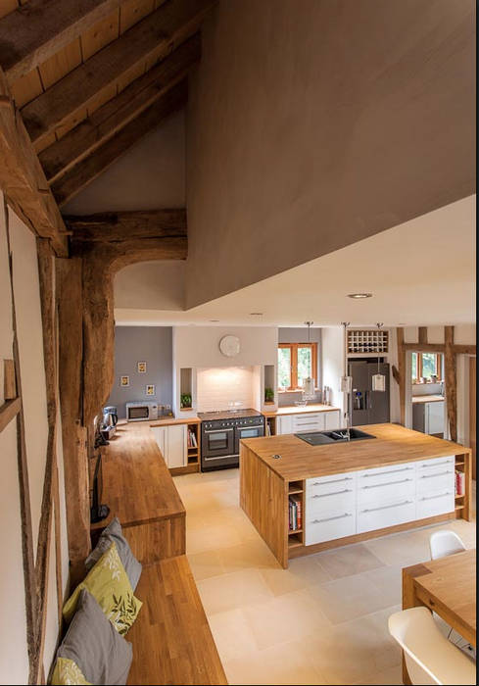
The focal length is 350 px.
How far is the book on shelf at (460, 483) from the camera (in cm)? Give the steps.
Opposite edges: (460, 471), (460, 496)
True span ≈ 24.9 cm
Span in the image = 496 - 471 = 25 px
Depth = focal length * true span / span in the image = 350 * 24.9 / 25 = 348.6 cm
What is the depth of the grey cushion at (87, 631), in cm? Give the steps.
Opposite edges: (86, 590), (86, 683)
True span ≈ 36.1 cm
Span in the image = 683 - 590 = 93 px
Depth = focal length * true span / span in the image = 350 * 36.1 / 93 = 135.9 cm
